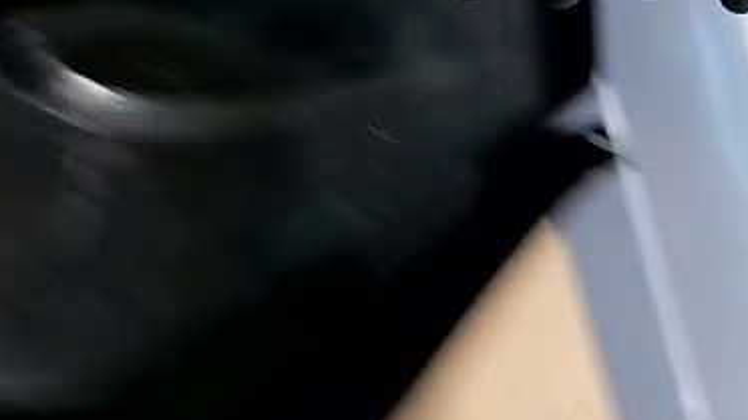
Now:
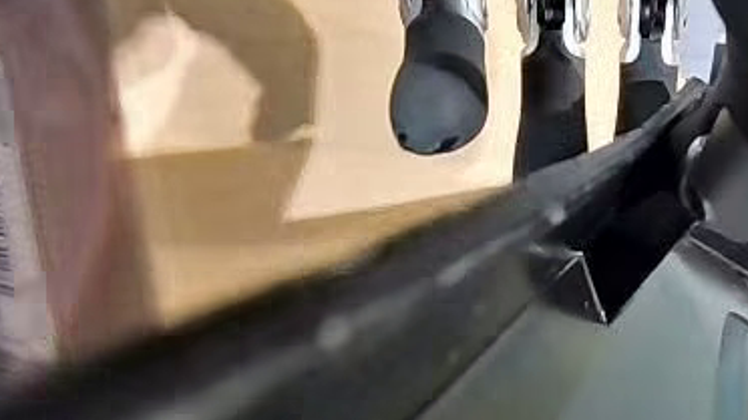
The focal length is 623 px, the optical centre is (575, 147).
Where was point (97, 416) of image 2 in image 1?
on the gripper
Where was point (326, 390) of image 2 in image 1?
on the gripper
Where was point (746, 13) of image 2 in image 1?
on the gripper
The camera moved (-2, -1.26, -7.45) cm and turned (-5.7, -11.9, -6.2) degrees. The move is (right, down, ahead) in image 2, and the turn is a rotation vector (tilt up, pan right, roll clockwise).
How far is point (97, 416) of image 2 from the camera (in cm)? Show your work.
Same point in image 1: it moves with the camera, so can't triangulate
Depth ≈ 5.4 cm
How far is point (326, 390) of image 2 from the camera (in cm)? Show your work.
Same point in image 1: it moves with the camera, so can't triangulate
Depth ≈ 7.2 cm
